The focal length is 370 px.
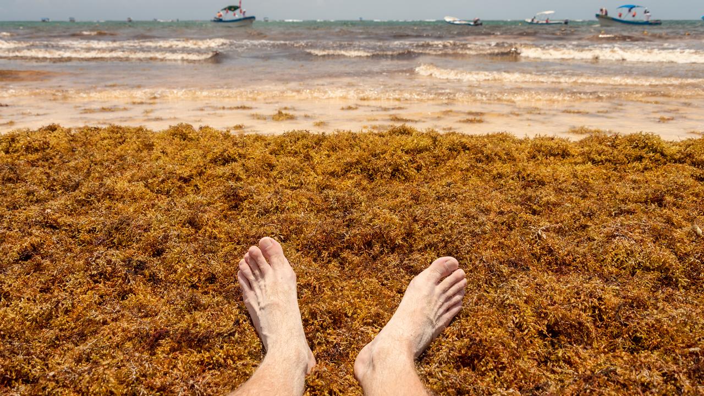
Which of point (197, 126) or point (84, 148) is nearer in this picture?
point (84, 148)

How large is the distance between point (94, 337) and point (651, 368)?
8.76ft

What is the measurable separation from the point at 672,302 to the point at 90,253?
3599 millimetres

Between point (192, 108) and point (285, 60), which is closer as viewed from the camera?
point (192, 108)

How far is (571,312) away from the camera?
1986 mm

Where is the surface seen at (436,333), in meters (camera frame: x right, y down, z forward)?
(0.49, 0.79, 2.16)

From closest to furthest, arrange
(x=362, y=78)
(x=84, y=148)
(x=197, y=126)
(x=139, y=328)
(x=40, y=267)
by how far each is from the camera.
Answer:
(x=139, y=328)
(x=40, y=267)
(x=84, y=148)
(x=197, y=126)
(x=362, y=78)

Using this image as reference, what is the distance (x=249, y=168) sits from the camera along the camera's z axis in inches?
152

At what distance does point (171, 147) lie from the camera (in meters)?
4.34

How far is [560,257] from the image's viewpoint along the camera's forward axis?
247cm

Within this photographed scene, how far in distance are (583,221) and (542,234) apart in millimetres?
446

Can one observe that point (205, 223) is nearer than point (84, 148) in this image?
Yes

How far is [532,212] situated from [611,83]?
981 centimetres

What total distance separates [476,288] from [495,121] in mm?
4564

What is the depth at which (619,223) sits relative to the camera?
2719mm

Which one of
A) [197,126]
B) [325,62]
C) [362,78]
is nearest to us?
[197,126]

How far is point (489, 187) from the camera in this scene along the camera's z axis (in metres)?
3.51

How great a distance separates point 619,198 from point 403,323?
2.34 metres

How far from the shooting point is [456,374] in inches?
69.7

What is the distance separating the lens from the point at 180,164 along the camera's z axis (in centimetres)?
391

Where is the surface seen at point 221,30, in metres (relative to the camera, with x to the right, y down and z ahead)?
(-14.51, -18.68, 41.47)

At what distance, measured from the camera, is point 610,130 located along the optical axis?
5.53 metres

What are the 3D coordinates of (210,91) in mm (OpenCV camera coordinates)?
(-3585, -2708, 9414)
